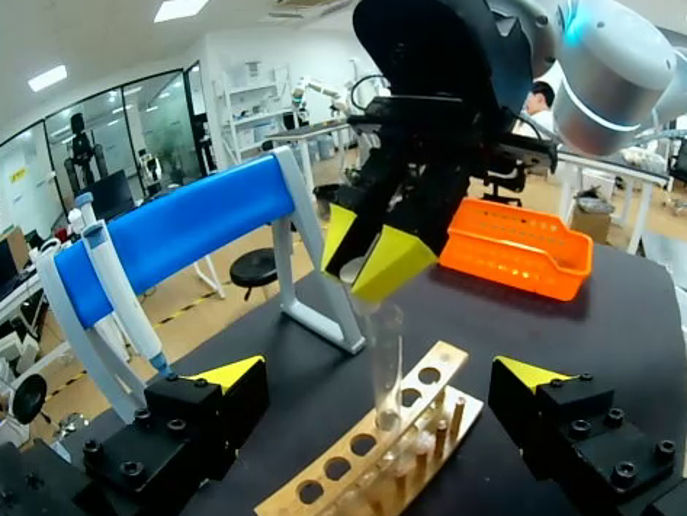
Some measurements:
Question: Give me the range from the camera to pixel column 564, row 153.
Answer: 127.3 cm

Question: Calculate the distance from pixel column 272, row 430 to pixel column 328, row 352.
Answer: 14.1 cm

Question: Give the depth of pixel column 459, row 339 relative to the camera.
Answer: 40.0 cm

